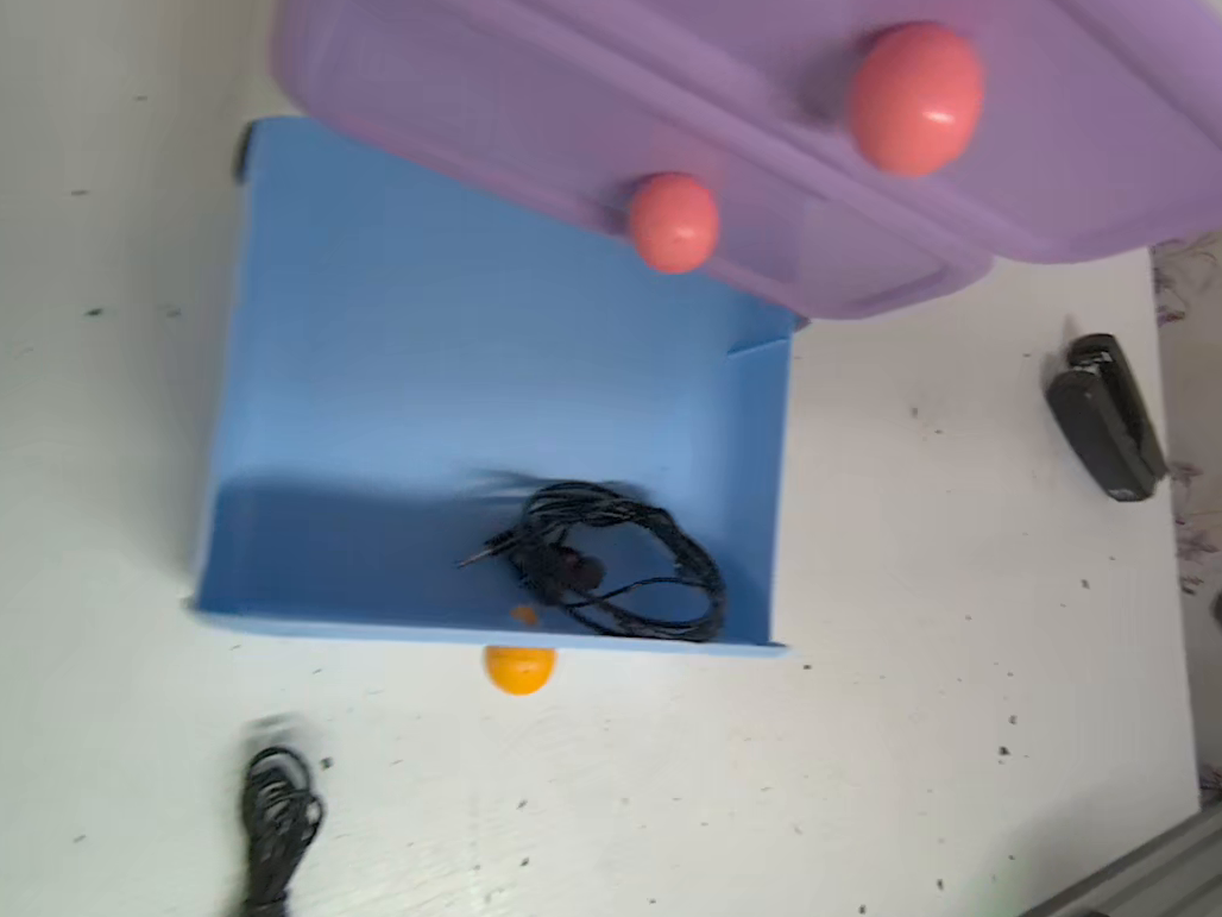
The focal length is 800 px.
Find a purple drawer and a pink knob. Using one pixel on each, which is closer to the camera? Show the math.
Purple drawer: pixel (417, 58), depth ≈ 16.8 cm
Pink knob: pixel (917, 88), depth ≈ 14.1 cm
Compare the depths: 14.1 < 16.8
Closer: pink knob
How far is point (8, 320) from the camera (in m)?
0.23
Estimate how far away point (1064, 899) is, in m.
0.49
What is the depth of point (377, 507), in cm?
27.5
